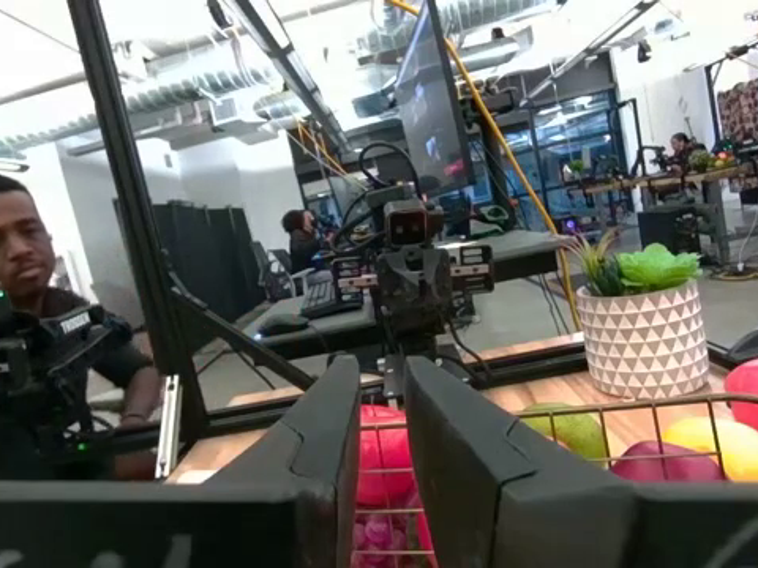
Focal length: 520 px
Operator: Along the approach axis only, how far from the fingertips to the yellow fruit located at (x=750, y=458), in inches? No need to be exact. Leave out the unit.
Robot: 8
Operator: Which way in the onboard image, up or down, gets the tool pointing at the yellow fruit located at (x=750, y=458)?
Robot: down
Operator: Estimate the left/right move needed to align the gripper with the yellow fruit located at (x=750, y=458). In inches, please. No need to be exact. Leave out the unit. Count right as positive.
Robot: 11
